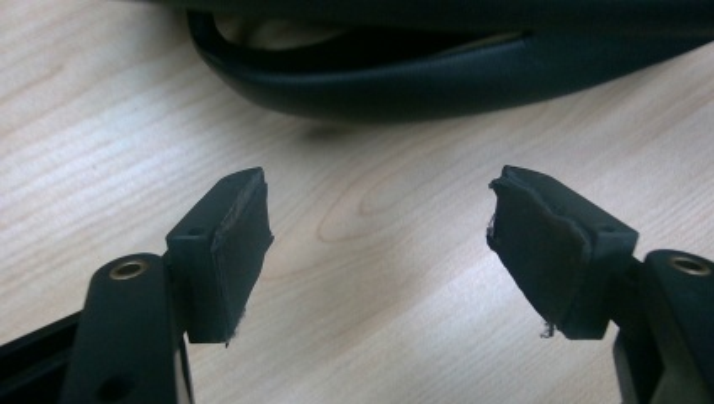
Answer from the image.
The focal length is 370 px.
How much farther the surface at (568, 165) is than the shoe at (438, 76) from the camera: 6.0 centimeters.
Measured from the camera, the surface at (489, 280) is 15.9 centimeters away.
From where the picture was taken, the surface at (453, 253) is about 16.0 centimeters away.
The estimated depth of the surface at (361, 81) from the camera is 11.0 centimeters.
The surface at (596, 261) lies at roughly 7.2 centimeters from the camera.
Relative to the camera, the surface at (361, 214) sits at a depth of 16.1 centimeters.
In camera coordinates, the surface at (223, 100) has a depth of 16.7 centimeters.
